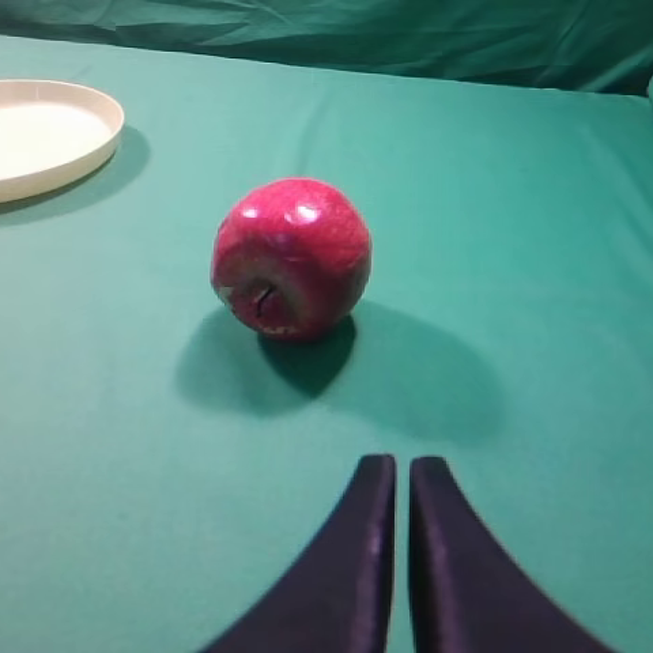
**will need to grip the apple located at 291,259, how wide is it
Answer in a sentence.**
The apple located at 291,259 is approximately 8 cm in width.

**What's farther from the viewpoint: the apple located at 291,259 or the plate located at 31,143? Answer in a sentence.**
Comparing the plate located at 31,143 and the apple located at 291,259, the more distant object is the plate.

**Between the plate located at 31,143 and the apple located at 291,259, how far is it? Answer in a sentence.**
The vector from the apple located at 291,259 to the plate located at 31,143 has a length of 32 cm.

